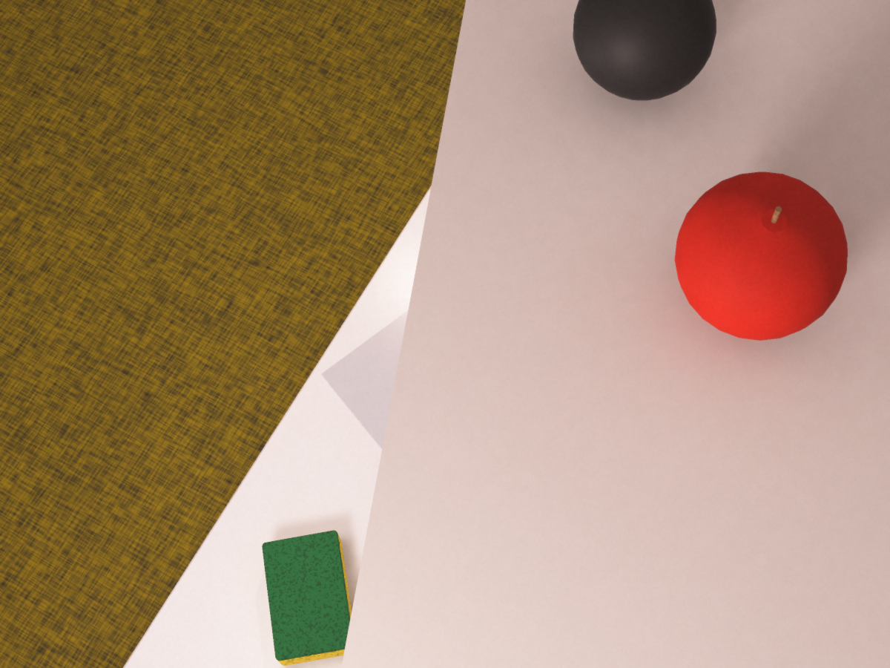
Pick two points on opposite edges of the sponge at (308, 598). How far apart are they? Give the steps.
Actual size ≈ 11.3 cm
Opposite edges: (299, 536), (317, 659)
Size in pixels = sqrt((317 - 299)^2 + (659 - 536)^2) = 124 px
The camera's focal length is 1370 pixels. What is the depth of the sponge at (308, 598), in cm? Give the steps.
Depth = focal length * actual size / size in pixels = 1370 * 11.3 / 124 = 124.8 cm
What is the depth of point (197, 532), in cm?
195.0
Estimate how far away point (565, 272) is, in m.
0.633
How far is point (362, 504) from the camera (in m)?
1.313
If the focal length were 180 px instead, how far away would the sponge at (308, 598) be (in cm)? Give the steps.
Depth = focal length * actual size / size in pixels = 180 * 11.3 / 124 = 16.4 cm
